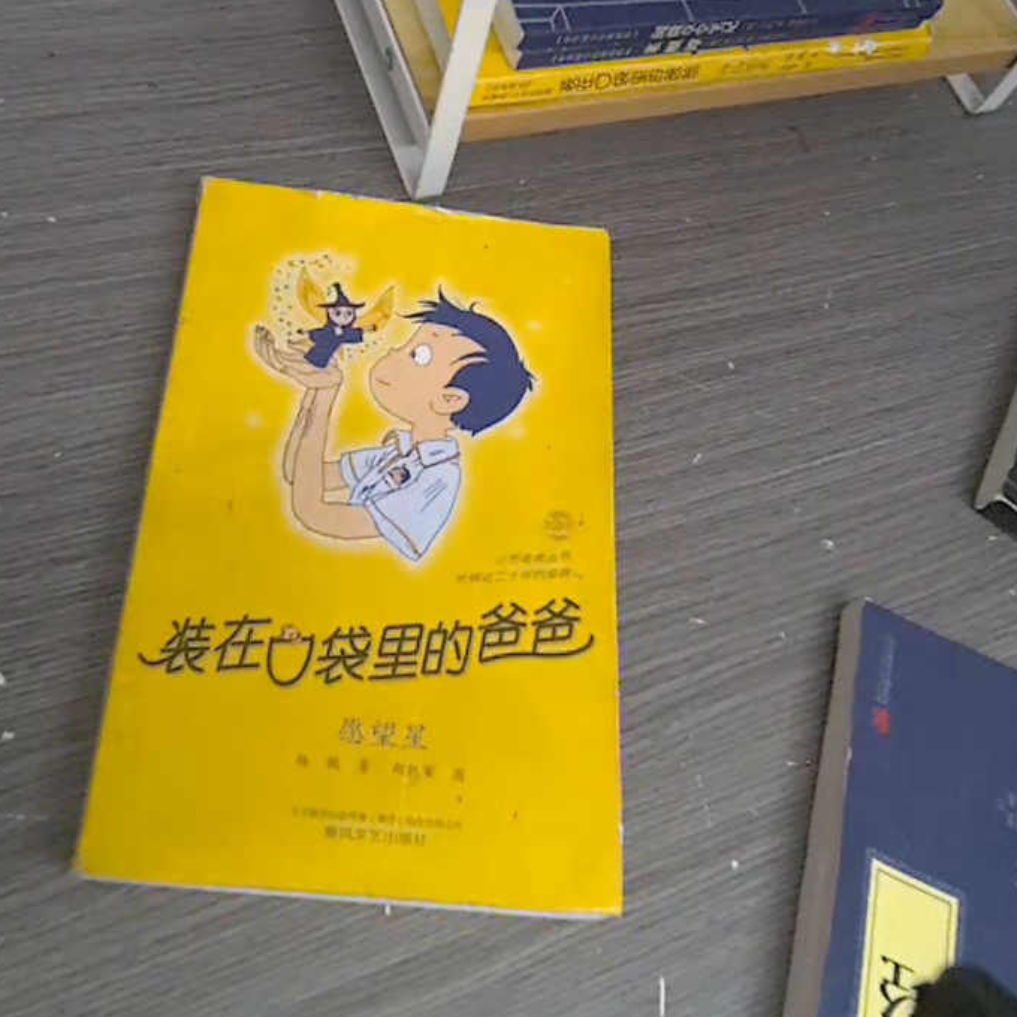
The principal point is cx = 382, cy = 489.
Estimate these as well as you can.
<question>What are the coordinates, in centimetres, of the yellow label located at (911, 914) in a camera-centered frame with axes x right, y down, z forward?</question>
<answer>(14.4, 12.6, 29.7)</answer>
